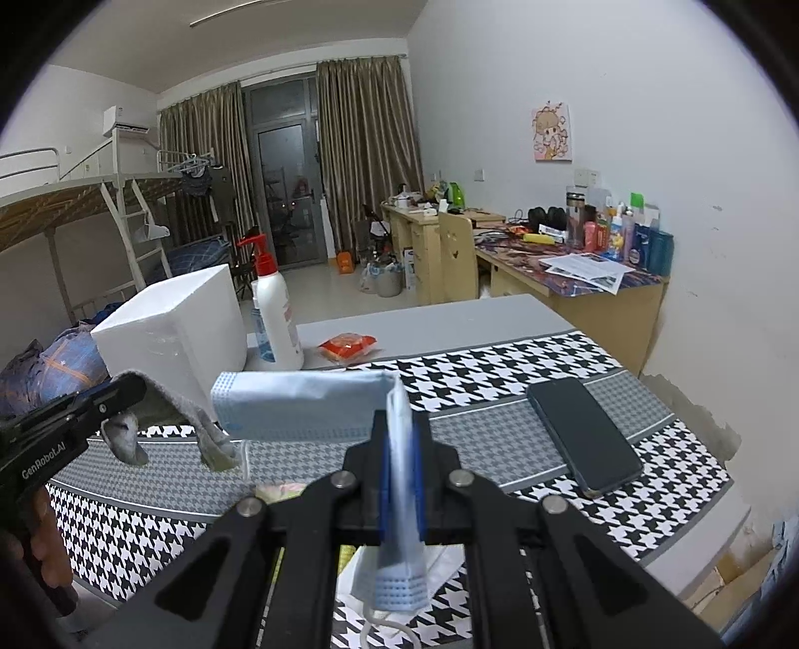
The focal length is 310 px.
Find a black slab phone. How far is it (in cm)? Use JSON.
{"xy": [595, 449], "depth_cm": 24.0}
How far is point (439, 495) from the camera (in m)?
0.070
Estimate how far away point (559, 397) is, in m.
0.312
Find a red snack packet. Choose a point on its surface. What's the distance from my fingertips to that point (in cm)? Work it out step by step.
Where the fingertips would meet: at (402, 424), depth ~ 12.9 cm
Red snack packet: at (345, 348), depth ~ 43.2 cm
Ahead = object depth - fingertip depth = 43.2 - 12.9 = 30.3 cm
Right of the fingertips ~ -7.9 cm
Down from the fingertips ~ -2.5 cm
Straight-line distance = sqrt(ahead**2 + right**2 + down**2) = sqrt(30.3**2 + (-7.9)**2 + (-2.5)**2) = 31.4 cm
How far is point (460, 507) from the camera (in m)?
0.067
